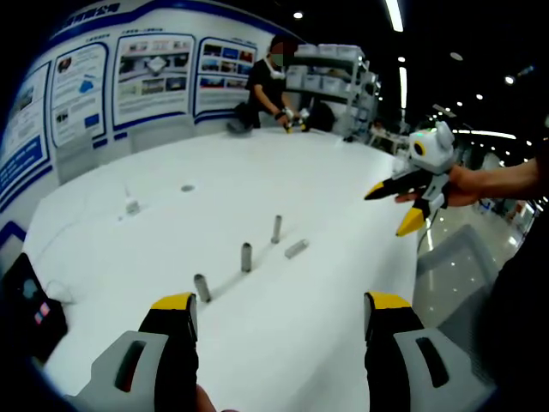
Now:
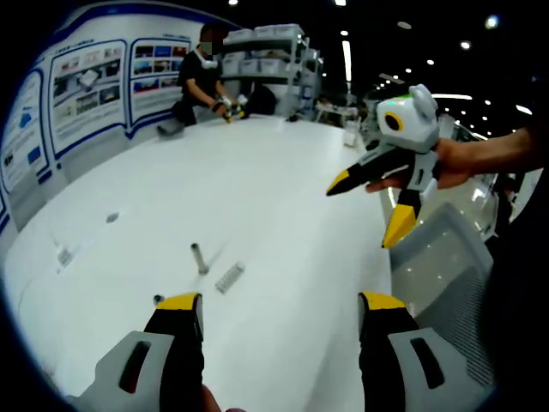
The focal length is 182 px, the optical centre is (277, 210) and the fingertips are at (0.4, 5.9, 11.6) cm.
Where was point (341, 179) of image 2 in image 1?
[377, 188]
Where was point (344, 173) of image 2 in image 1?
[380, 184]
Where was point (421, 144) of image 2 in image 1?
[437, 167]
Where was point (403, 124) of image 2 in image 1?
[426, 151]
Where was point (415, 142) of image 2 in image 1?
[433, 166]
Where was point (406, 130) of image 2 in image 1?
[427, 155]
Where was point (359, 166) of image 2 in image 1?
[392, 180]
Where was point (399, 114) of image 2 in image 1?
[423, 143]
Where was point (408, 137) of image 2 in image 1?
[429, 161]
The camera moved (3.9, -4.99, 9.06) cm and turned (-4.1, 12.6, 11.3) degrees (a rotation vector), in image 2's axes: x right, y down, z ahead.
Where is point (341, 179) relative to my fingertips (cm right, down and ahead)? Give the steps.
Match in image 1: (377, 188)
Lens distortion: too large to triangulate
Depth ≈ 25.1 cm
Right of the camera ≈ 9.4 cm
Down from the camera ≈ -4.4 cm
From the fingertips = (right, down, depth) - fingertips = (9.4, -4.4, 25.1) - (0.4, 5.9, 11.6) = (9.0, -10.3, 13.5) cm
Between the fingers? no
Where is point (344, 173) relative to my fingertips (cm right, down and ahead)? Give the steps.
Match in image 1: (380, 184)
Lens distortion: too large to triangulate
Depth ≈ 25.1 cm
Right of the camera ≈ 9.8 cm
Down from the camera ≈ -5.3 cm
From the fingertips = (right, down, depth) - fingertips = (9.8, -5.3, 25.1) - (0.4, 5.9, 11.6) = (9.4, -11.2, 13.5) cm
Between the fingers? no
